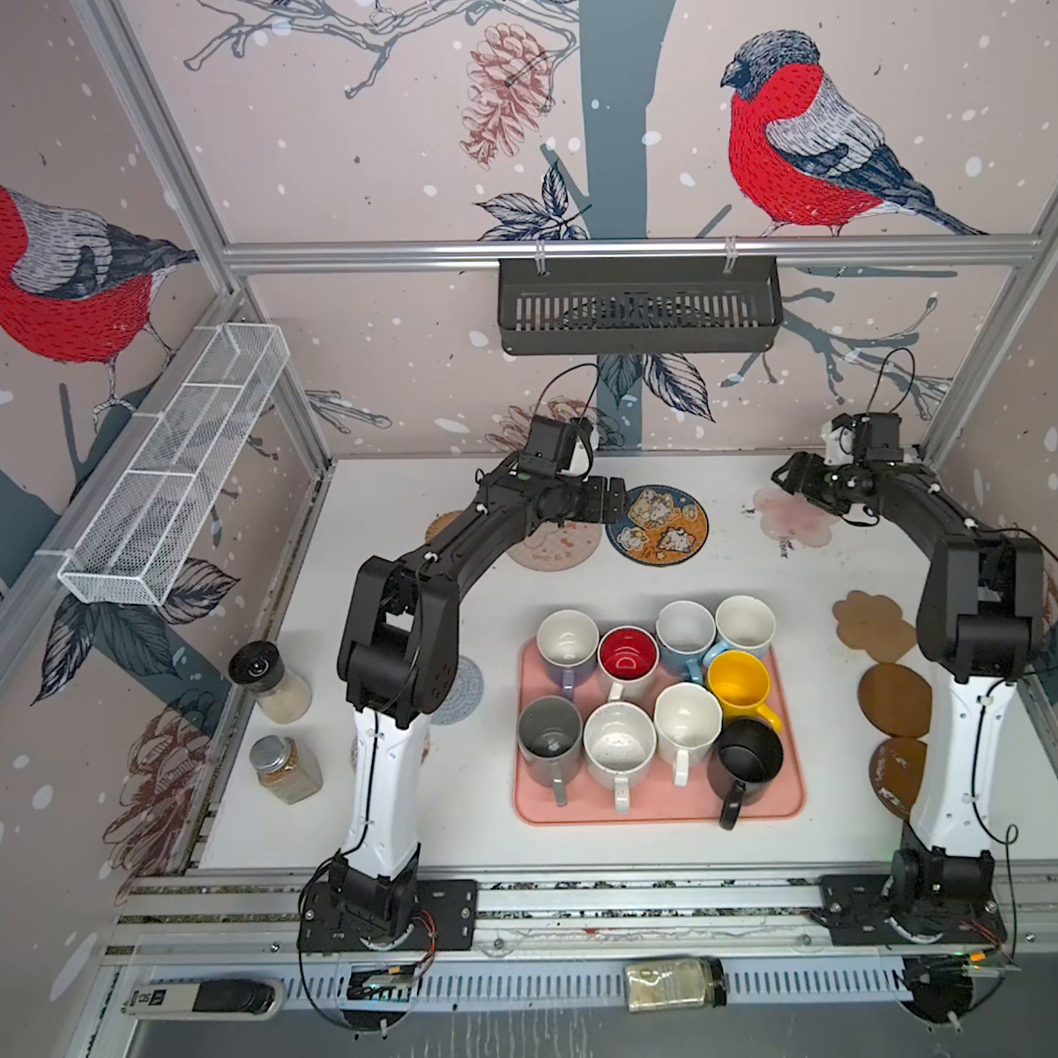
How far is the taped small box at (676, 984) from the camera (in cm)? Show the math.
Endpoints: (623, 984), (728, 984)
True size ≈ 11.0 cm
Size in pixels = 728 - 623 = 105 px
Focal length ≈ 640 px
Distance from the camera = focal length · true size / size in pixels = 640 · 11.0 / 105 = 67.0 cm
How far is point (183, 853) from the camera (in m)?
0.837
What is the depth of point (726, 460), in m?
1.229
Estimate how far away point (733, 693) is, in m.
0.900
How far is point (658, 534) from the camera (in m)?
1.110
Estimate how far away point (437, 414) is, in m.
1.213
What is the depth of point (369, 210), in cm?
91.9
